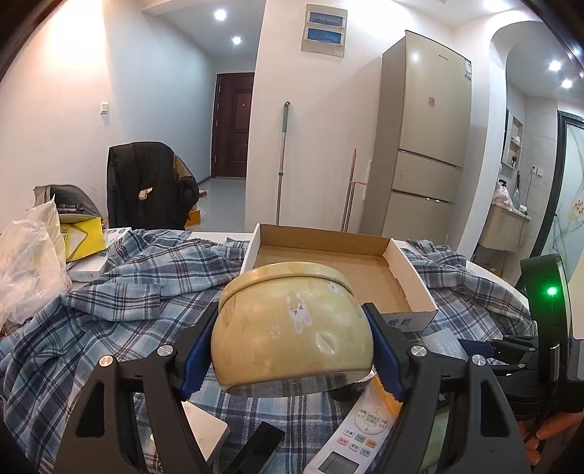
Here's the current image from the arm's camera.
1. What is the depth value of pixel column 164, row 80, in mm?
The depth is 1771 millimetres.
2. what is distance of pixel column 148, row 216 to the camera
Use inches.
Looks like 47.1 inches.
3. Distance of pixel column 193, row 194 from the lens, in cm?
Around 130.7 centimetres.
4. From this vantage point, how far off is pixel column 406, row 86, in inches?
That's 35.3 inches.
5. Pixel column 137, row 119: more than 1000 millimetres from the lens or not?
Yes
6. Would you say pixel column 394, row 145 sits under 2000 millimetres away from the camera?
Yes
